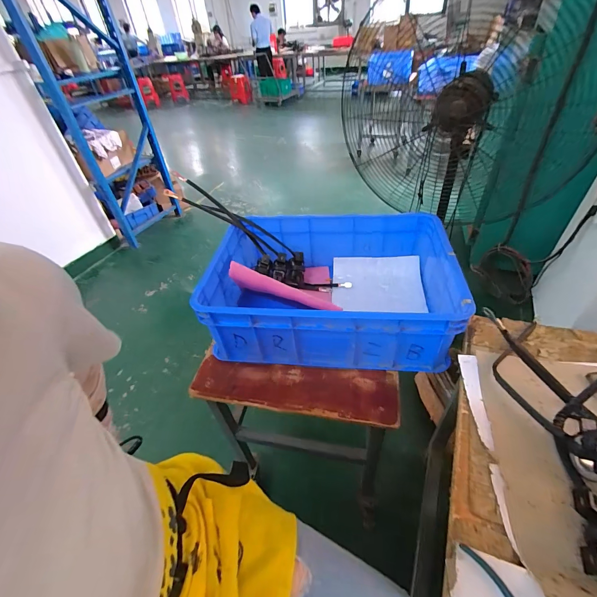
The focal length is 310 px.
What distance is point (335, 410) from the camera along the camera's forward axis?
703 mm

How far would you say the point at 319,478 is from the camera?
1178 millimetres

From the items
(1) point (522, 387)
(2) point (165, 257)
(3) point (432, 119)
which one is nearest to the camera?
(1) point (522, 387)

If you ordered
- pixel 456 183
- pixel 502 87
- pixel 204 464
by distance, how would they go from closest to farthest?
1. pixel 204 464
2. pixel 502 87
3. pixel 456 183

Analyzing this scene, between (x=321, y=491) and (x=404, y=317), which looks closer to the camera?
(x=404, y=317)

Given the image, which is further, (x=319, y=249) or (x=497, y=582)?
(x=319, y=249)

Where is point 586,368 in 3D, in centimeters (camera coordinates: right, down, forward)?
(57.9, 14.1, 61.8)

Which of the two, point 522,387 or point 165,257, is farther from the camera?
point 165,257

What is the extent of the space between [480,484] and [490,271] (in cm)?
176.5

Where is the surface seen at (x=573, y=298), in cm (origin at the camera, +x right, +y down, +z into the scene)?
(121.4, -0.1, 136.1)

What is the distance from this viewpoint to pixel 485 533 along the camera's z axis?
44.2 centimetres

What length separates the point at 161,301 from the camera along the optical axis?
86.81 inches

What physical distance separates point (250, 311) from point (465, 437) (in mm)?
473

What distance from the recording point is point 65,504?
0.176 meters

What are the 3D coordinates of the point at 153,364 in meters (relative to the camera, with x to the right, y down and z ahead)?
(-0.814, 0.369, 1.727)

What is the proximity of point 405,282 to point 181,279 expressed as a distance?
1.825m

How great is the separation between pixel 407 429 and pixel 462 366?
2.502ft

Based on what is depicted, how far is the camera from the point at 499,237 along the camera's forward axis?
1.869 meters

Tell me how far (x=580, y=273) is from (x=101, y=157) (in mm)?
3061

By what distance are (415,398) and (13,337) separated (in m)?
1.493

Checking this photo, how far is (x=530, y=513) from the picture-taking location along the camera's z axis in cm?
45.3

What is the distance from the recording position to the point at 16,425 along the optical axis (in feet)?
0.549

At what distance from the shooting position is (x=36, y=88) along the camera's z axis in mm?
1905
